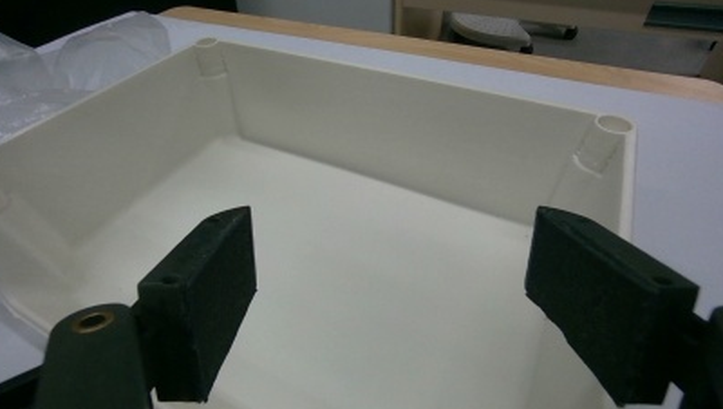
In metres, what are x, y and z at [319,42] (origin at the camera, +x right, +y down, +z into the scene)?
(-0.053, -0.201, 0.485)

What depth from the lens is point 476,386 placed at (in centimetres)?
17.9

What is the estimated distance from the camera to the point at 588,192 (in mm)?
207

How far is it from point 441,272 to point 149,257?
179 millimetres

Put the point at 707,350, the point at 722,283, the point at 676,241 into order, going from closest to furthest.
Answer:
1. the point at 707,350
2. the point at 722,283
3. the point at 676,241

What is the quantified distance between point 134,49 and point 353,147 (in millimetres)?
199

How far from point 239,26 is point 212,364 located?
0.594m

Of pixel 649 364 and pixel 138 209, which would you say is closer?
pixel 649 364

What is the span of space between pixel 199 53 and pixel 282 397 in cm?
24.3

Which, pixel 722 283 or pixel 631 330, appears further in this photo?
pixel 722 283

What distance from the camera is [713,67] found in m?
1.477

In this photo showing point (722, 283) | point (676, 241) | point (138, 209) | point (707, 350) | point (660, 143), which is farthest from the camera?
point (660, 143)

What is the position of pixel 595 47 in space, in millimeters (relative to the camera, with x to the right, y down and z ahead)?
(1059, -708, 1776)

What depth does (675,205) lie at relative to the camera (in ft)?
0.852

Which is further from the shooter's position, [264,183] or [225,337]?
[264,183]

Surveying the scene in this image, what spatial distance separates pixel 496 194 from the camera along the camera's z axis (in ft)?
0.822

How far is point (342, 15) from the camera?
152.0cm

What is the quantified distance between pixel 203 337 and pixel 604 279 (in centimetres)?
7.4

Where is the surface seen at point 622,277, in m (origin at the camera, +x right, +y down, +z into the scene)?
(0.048, 0.013, 0.072)

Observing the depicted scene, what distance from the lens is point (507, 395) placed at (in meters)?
0.176

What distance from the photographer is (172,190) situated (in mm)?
288

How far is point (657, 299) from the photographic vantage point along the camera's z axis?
0.215ft

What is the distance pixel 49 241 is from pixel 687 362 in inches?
11.40
